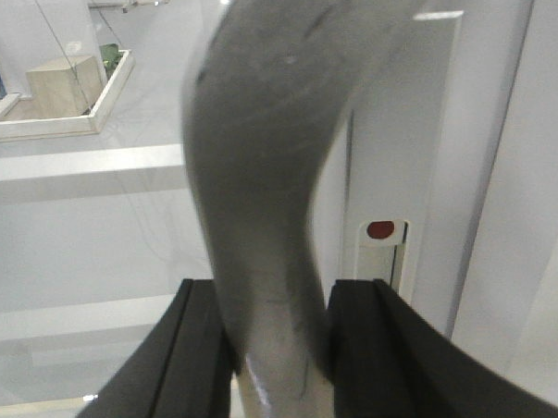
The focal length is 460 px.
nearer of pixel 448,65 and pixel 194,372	Pixel 194,372.
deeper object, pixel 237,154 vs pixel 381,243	Pixel 381,243.
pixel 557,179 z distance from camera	7.6in.
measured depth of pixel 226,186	2.7in.
